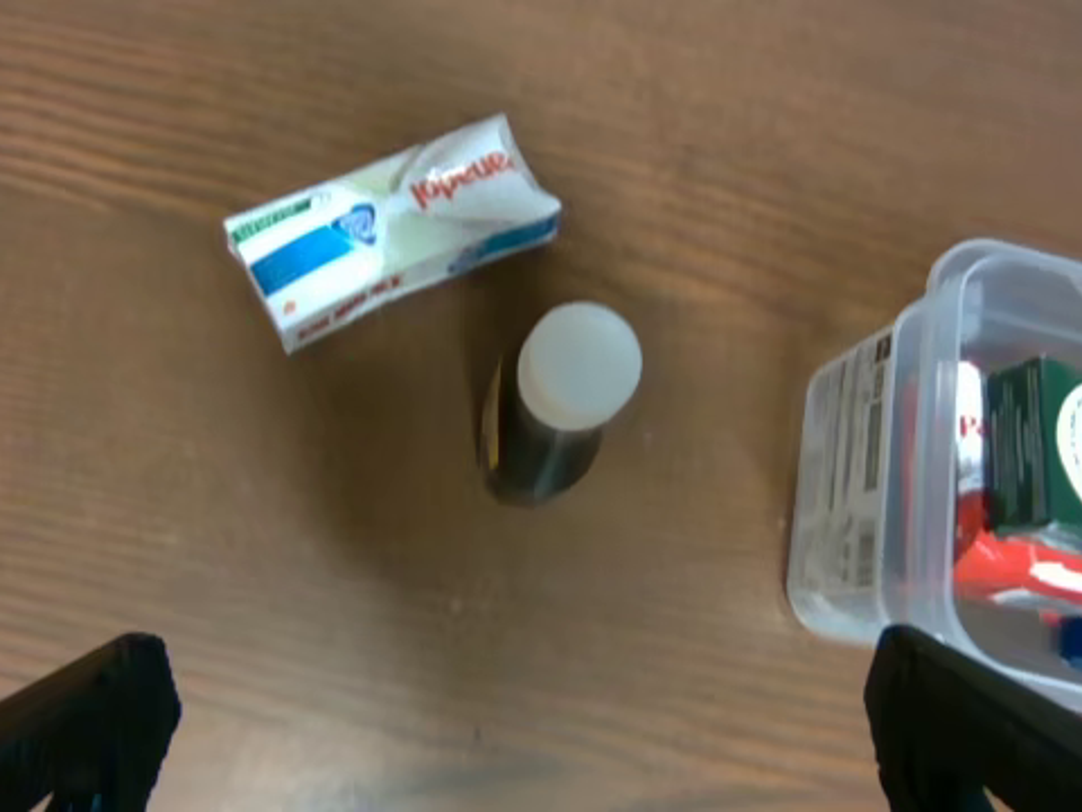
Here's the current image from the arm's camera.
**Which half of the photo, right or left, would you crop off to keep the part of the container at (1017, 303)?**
left

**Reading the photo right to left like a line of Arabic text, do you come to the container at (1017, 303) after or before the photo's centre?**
before

